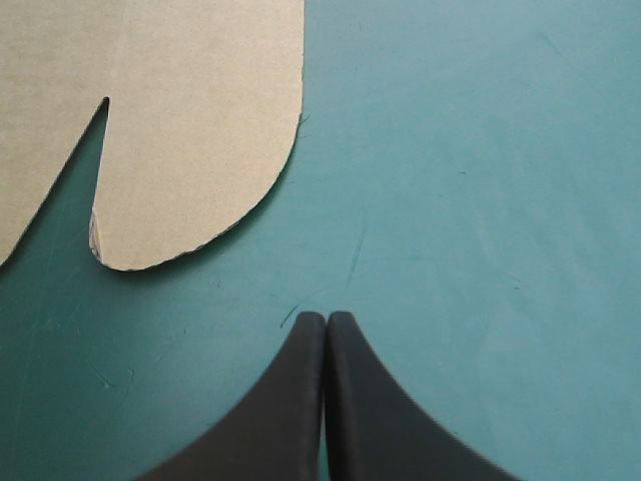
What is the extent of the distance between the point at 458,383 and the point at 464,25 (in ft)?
0.673

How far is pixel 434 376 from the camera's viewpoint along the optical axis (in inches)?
8.44

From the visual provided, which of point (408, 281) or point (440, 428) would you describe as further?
point (408, 281)

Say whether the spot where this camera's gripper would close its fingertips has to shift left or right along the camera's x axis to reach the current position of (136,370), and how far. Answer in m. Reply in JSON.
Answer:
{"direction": "left", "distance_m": 0.077}

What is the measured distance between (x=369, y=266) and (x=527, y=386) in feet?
0.279

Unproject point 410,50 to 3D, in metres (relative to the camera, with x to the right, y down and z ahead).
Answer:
(0.052, -0.096, 0.286)

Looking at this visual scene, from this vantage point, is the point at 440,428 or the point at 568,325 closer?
the point at 440,428

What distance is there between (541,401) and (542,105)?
6.22 inches

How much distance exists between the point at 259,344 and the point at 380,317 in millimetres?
55

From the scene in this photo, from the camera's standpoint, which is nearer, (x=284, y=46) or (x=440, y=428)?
(x=440, y=428)

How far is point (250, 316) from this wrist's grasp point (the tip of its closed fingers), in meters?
0.101

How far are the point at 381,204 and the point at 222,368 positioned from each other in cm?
10.6

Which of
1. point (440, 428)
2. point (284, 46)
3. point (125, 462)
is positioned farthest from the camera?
point (284, 46)

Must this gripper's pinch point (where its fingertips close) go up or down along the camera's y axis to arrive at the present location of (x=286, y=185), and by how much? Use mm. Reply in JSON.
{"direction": "up", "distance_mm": 48}

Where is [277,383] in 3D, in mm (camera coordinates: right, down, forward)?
(-7, 29, 85)

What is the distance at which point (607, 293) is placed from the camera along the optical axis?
23.9cm

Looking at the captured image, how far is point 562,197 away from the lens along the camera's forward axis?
0.842ft

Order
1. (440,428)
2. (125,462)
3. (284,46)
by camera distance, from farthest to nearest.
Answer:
(284,46) > (125,462) > (440,428)

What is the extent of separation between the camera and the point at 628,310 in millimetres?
237

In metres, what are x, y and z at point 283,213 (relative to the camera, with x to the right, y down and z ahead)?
(-0.017, -0.002, 0.238)

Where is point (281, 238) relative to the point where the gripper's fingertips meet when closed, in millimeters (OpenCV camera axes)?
(-19, -22, 111)

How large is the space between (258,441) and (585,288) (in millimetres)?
218

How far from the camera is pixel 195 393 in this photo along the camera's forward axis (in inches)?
8.05

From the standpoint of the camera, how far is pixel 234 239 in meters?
0.231

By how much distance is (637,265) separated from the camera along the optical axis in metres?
0.246

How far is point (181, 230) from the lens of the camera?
22.2cm

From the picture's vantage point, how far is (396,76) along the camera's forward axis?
0.278m
